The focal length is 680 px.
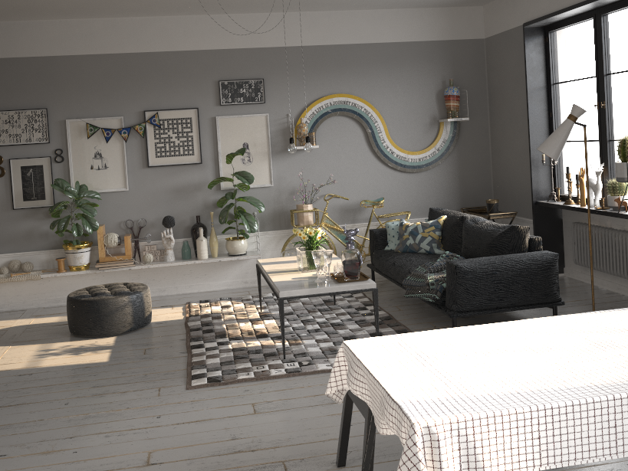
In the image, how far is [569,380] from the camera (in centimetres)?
214

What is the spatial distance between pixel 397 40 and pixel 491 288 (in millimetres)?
3566

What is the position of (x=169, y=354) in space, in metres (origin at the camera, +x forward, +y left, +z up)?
(5.29, 1.11, -0.90)

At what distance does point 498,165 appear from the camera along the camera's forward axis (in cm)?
780

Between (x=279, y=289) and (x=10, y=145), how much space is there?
12.3 feet

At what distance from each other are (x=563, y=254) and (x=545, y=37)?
226 centimetres

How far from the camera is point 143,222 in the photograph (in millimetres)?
7268

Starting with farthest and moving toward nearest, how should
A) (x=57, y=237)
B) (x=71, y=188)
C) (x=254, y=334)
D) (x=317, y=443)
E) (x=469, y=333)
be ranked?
(x=57, y=237), (x=71, y=188), (x=254, y=334), (x=317, y=443), (x=469, y=333)

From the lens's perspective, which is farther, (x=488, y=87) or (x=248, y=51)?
(x=488, y=87)

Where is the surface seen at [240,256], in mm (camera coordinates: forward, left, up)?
(7209, 779, -223)

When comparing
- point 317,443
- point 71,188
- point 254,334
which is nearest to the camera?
point 317,443

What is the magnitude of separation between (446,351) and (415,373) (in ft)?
0.83

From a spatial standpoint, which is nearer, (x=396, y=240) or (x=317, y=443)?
(x=317, y=443)

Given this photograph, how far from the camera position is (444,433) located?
1908mm

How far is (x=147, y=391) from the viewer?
14.8 ft

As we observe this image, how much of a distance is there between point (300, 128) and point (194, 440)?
14.0ft

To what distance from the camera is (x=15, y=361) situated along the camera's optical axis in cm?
532

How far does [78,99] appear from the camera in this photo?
22.9 ft

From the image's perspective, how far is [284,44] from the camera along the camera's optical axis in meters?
7.31

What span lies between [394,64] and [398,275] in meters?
2.68

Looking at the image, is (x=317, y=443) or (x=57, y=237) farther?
(x=57, y=237)

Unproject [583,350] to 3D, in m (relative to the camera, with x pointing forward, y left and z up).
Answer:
(2.40, -0.92, -0.39)

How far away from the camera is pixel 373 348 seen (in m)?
2.56
